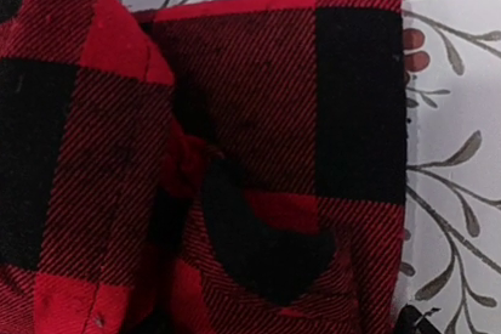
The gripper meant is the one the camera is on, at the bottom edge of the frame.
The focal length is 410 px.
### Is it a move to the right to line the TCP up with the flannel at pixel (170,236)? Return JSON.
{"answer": false}

